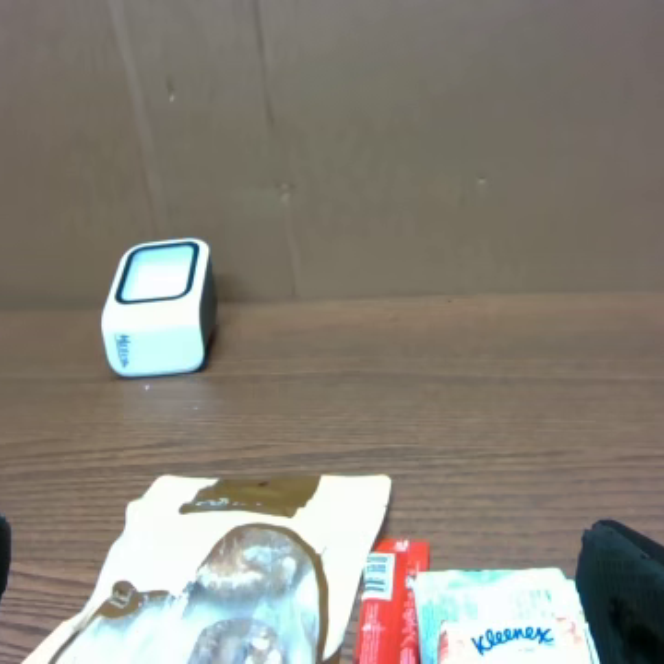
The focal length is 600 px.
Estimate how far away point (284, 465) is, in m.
0.403
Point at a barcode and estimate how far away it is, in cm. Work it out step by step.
Location: (380, 561)
Edge pixels: (377, 597), (380, 553)
Size in the image = sqrt((380 - 377)^2 + (597 - 553)^2) = 44 px
True size: about 2.3 cm
Depth = focal length * true size / size in the image = 600 * 2.3 / 44 = 31.4 cm
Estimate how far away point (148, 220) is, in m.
0.664
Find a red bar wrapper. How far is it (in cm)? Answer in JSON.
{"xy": [388, 633], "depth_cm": 27.0}
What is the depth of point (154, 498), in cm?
37.7
